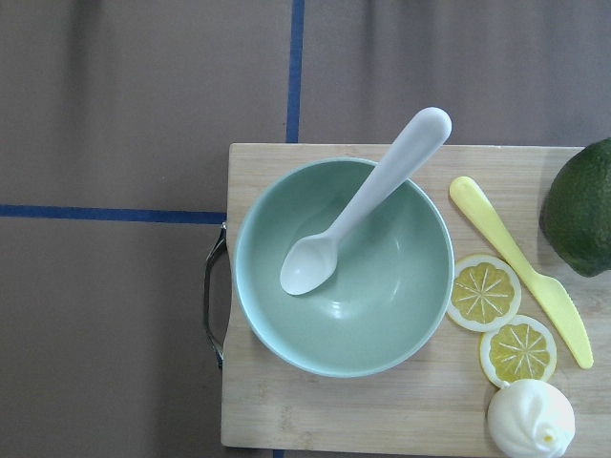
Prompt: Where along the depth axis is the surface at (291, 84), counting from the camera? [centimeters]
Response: Maybe 36.4 cm.

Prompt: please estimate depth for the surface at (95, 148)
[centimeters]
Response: 37.0 cm.

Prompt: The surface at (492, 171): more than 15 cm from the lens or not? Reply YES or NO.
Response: YES

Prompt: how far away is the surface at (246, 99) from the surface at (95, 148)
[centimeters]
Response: Approximately 13.3 cm.

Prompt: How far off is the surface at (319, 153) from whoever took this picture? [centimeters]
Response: Close to 34.8 cm.

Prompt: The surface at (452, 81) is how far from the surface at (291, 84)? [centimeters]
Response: Best guess: 13.1 cm.

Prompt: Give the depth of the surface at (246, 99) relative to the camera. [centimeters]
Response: Somewhere near 36.6 cm.

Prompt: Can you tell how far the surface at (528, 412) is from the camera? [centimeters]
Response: Close to 31.4 cm.

